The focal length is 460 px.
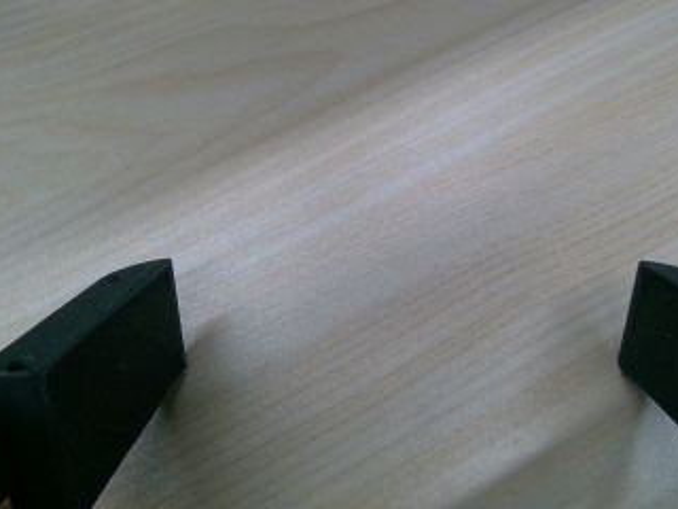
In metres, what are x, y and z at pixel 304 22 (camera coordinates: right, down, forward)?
(-0.015, -0.101, 0.200)

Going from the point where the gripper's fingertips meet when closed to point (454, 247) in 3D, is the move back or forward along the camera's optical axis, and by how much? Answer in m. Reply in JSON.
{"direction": "forward", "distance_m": 0.037}

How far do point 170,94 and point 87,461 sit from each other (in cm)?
14.8

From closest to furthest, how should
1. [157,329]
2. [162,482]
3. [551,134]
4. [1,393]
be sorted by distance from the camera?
[1,393] → [157,329] → [162,482] → [551,134]

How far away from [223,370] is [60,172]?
0.316 ft

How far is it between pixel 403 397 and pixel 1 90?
0.192 m

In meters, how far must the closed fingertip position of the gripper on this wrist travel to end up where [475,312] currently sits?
0.040

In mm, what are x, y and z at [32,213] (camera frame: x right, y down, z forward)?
(-104, -14, 161)

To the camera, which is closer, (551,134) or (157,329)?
(157,329)

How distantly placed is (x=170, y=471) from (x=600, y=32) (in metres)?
0.234

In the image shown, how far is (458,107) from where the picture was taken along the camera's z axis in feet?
0.577

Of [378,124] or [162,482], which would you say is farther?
[378,124]

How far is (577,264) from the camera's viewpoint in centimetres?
14.6

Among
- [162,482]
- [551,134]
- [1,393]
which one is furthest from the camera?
[551,134]

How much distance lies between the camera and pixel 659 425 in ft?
0.408

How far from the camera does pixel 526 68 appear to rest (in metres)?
0.185

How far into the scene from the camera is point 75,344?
6.7cm

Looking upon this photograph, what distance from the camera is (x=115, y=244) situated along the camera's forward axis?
0.154 meters

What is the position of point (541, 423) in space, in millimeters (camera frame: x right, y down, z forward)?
(57, 47, 126)

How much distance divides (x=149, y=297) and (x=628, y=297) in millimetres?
137

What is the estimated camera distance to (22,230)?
158 millimetres

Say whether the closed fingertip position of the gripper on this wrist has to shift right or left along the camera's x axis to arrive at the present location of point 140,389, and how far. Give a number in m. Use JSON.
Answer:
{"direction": "left", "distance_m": 0.050}

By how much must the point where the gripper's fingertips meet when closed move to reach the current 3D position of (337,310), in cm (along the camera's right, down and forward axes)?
(-1.5, 1.0, 2.9)

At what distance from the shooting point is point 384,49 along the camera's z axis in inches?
7.54

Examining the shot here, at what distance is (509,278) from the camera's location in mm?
145

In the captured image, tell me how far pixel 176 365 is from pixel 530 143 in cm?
14.2

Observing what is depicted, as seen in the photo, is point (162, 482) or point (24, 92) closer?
point (162, 482)
